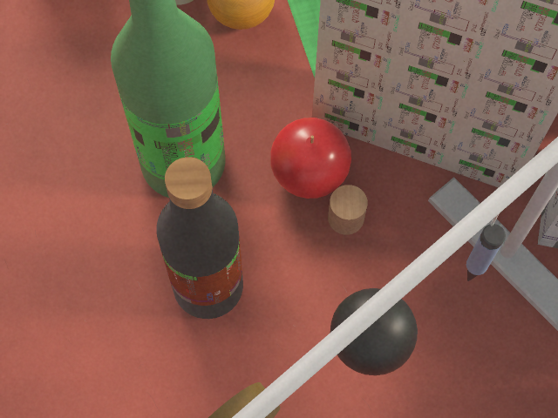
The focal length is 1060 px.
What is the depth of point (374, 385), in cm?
87.4
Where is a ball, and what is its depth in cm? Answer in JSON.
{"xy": [379, 339], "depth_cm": 66.3}
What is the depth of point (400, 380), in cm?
87.6
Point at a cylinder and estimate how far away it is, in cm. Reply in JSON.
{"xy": [347, 209], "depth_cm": 89.2}
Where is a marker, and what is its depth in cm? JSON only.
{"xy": [485, 250], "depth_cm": 72.3}
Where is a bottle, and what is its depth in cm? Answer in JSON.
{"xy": [200, 242], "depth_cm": 74.6}
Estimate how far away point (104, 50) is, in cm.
98.9
